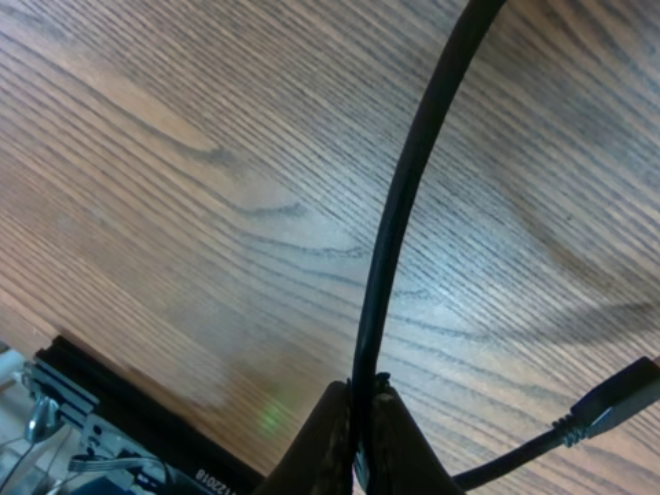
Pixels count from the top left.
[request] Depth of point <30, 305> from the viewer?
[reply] 0.31 m
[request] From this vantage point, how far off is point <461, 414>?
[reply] 0.21 m
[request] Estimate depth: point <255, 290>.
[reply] 0.22 m
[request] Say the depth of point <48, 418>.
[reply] 0.32 m
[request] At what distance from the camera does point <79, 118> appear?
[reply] 0.21 m
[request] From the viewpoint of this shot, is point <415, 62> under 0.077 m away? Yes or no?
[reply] No
